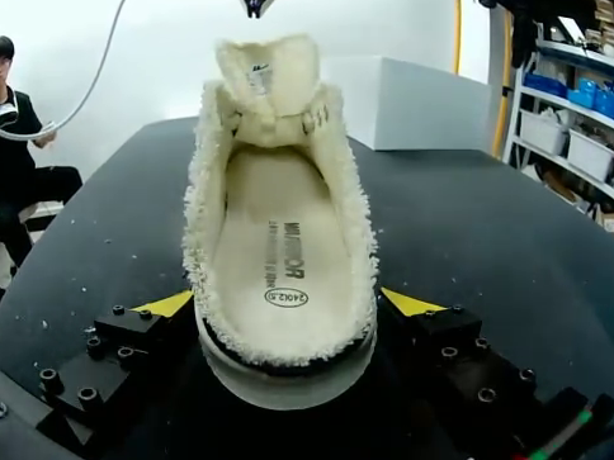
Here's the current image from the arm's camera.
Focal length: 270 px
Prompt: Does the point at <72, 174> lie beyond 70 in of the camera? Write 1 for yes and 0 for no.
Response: 0

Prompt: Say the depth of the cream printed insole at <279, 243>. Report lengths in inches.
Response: It's 5.5 in away.

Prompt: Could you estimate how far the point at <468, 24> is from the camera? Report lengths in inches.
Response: Its depth is about 47.1 in.

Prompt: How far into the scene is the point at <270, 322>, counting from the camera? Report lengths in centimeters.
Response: It's 9.4 cm away.

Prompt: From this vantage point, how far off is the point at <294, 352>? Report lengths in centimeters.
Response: It's roughly 8.1 cm from the lens.

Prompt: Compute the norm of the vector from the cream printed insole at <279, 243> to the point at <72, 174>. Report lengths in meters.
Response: Around 1.325 m, point to point.

